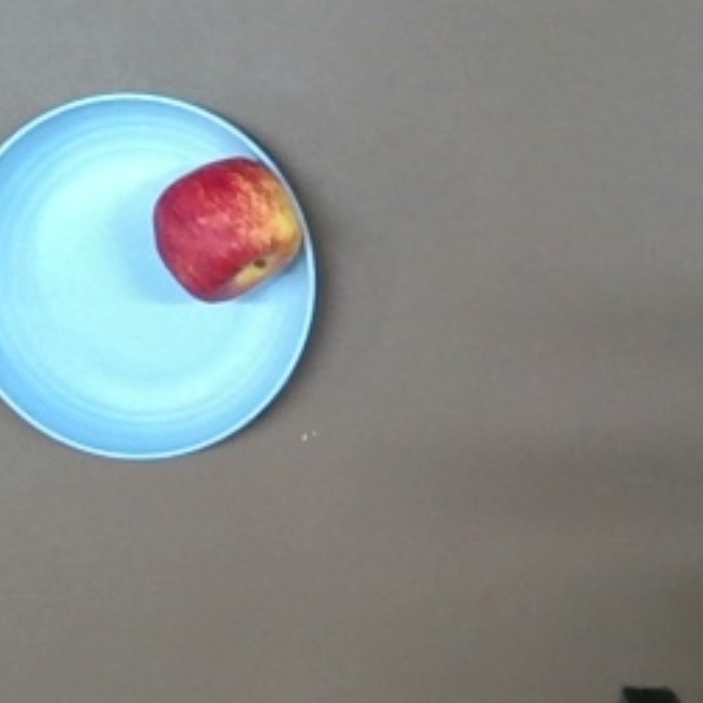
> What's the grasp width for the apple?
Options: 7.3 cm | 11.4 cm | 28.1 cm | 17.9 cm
7.3 cm
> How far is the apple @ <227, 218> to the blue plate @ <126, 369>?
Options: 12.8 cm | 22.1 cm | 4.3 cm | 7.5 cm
12.8 cm
